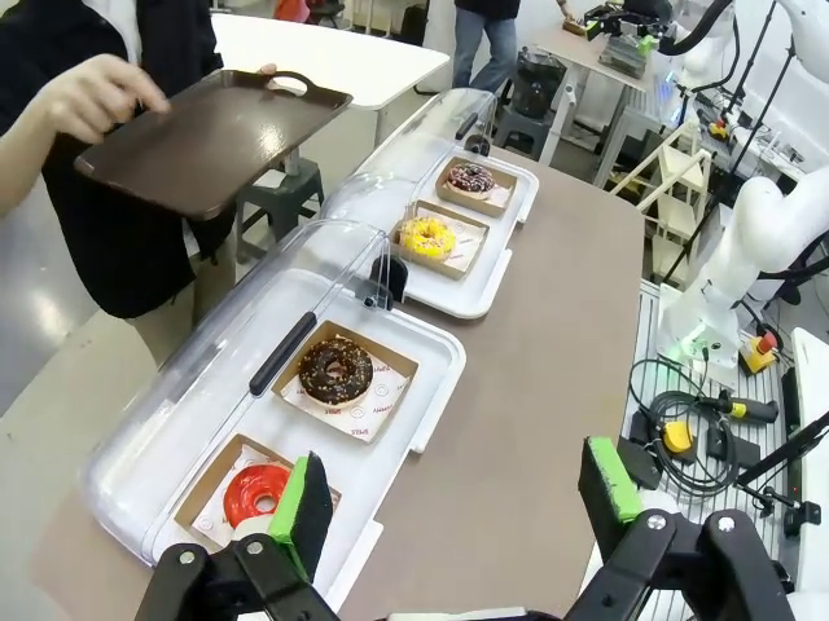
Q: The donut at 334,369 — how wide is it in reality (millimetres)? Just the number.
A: 91
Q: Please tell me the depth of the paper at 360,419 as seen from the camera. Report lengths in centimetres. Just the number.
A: 56.9
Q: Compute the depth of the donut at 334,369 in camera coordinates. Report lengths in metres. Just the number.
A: 0.579
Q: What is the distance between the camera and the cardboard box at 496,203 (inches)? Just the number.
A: 34.5
